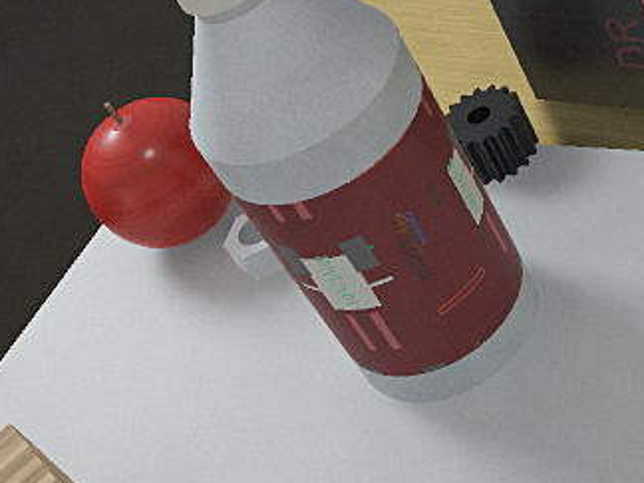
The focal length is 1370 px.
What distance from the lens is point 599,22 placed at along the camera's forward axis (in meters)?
0.488

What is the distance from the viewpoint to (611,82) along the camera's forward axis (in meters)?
0.509

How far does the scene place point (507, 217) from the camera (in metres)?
0.503

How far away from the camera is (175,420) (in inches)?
20.16

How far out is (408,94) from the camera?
398mm
